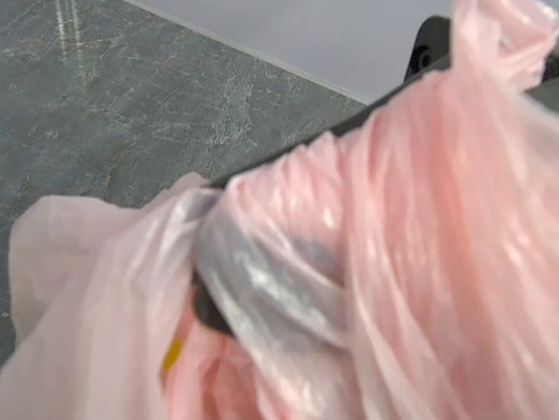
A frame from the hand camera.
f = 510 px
Question: How far away from the viewer does the spot at pixel (58, 72) sit in millimeters? Tell me briefly.
Answer: Maybe 498 millimeters.

Question: Length of the straight line joining the spot at pixel (99, 125) and the spot at pixel (332, 71) in millimeters? Tell me briefly.
Answer: Just about 262 millimeters.

Question: Report the depth value at the spot at pixel (112, 111). Measure in millimeters. Tell me briefly.
Answer: 475 millimeters from the camera.

Question: In the actual world, the spot at pixel (164, 73) is how far from the spot at pixel (58, 72) in millimeters? Answer in a sentence.
Answer: The distance is about 99 millimeters.

Question: Distance of the spot at pixel (55, 42) relative to the spot at pixel (227, 70) in millimeters? Tell me briefly.
Answer: Estimated: 174 millimeters.

Question: Compare the spot at pixel (99, 125) with the spot at pixel (227, 70): which one is closer to the camera? Answer in a sentence.
Answer: The spot at pixel (99, 125) is nearer.

Question: Tell me the distance from the viewpoint to the spot at pixel (55, 42). Measure in millimeters. Answer in a sentence.
Answer: The depth is 526 millimeters.

Question: Along the viewing direction, how far away is the spot at pixel (164, 73) in millimeters? Tell me briefly.
Answer: 524 millimeters from the camera.

